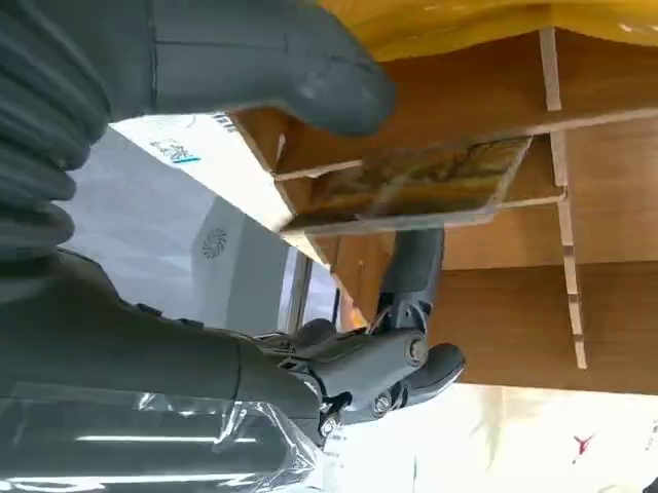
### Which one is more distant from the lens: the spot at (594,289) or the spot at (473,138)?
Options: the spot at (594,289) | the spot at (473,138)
the spot at (594,289)

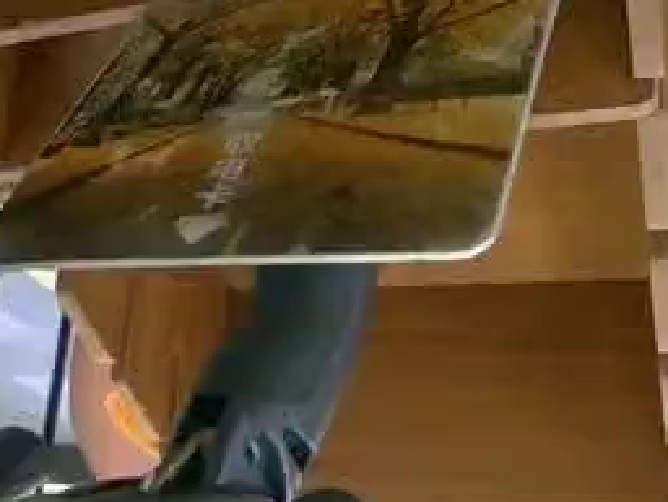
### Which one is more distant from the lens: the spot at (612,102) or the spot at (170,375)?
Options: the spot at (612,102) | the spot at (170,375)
the spot at (170,375)

